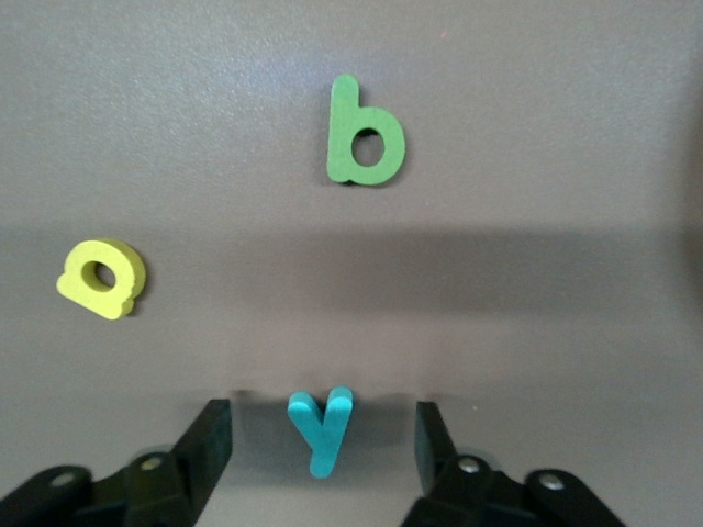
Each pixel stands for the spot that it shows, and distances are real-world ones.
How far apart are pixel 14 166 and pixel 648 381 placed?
238 millimetres

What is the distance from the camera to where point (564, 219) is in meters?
0.143

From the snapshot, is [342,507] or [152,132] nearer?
[152,132]

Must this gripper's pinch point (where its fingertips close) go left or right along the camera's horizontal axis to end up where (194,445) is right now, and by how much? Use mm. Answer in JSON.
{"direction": "left", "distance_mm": 36}

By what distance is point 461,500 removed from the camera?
98mm

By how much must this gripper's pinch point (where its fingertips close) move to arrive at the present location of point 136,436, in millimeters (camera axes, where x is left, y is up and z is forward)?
(74, -7, 1)

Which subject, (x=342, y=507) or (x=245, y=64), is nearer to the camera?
(x=245, y=64)

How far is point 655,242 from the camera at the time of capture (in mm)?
144

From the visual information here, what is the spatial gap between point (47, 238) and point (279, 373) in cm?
9.6

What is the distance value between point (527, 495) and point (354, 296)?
0.257 feet

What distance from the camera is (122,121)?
14.1cm

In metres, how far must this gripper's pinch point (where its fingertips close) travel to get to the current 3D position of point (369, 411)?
0.018

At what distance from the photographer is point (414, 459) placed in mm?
163

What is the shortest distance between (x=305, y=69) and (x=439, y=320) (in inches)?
3.77

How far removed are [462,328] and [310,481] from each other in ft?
0.279

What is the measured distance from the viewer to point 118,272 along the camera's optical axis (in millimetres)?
143

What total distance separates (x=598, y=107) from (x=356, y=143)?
0.079 meters

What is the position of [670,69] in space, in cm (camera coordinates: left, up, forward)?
(-10.0, 6.2, 13.3)

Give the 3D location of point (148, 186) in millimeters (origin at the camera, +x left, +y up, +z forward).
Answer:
(71, 27, 145)

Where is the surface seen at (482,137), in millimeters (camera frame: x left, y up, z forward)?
(-42, 42, 139)

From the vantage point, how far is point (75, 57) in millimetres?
138

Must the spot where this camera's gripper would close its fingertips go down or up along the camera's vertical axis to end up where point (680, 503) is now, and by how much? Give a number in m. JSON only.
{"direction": "down", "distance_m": 0.032}

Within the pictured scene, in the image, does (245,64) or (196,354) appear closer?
(245,64)

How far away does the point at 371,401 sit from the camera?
158 mm

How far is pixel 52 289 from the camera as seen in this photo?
0.504 ft
